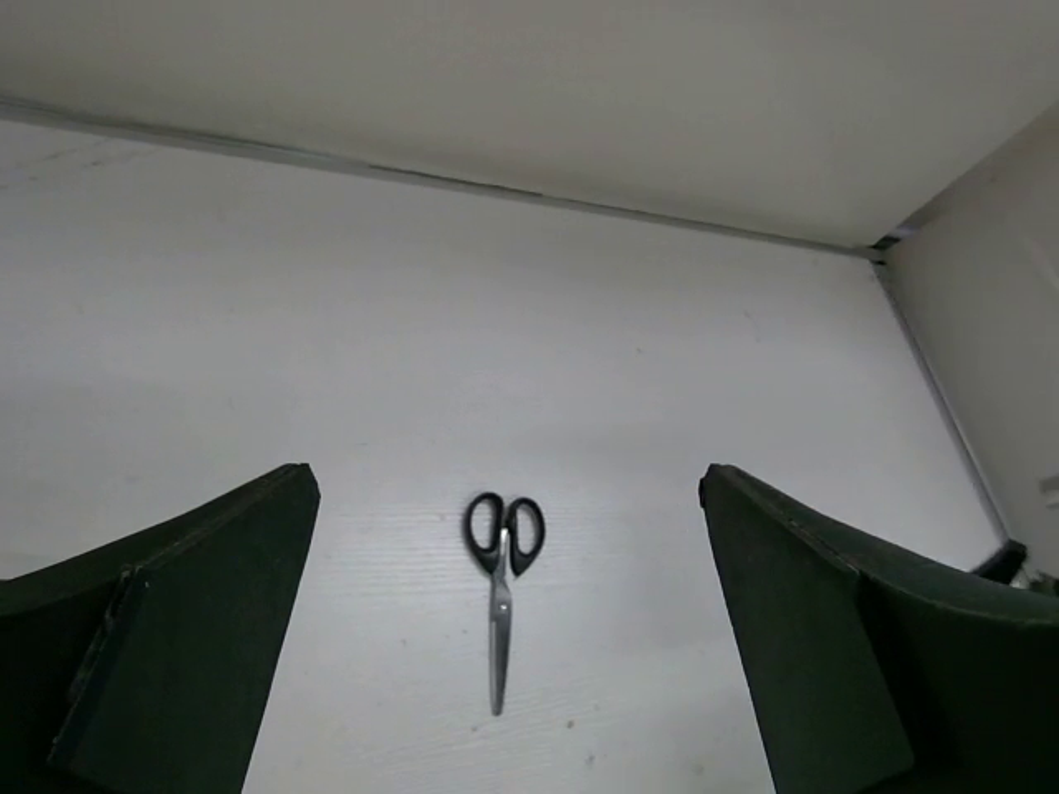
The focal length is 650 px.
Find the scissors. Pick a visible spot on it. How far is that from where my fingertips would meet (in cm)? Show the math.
Where the fingertips would meet: pixel (508, 477), depth ≈ 14.9 cm
Scissors: pixel (490, 554), depth ≈ 48.2 cm
Forward = object depth - fingertip depth = 48.2 - 14.9 = 33.3 cm
Right of the fingertips ≈ -2.7 cm
Down from the fingertips ≈ 9.4 cm
Straight-line distance = sqrt(forward^2 + right^2 + down^2) = sqrt(33.3^2 + (-2.7)^2 + 9.4^2) = 34.7 cm
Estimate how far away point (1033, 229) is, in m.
0.78
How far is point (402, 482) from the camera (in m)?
0.48
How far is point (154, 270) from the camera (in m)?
0.48
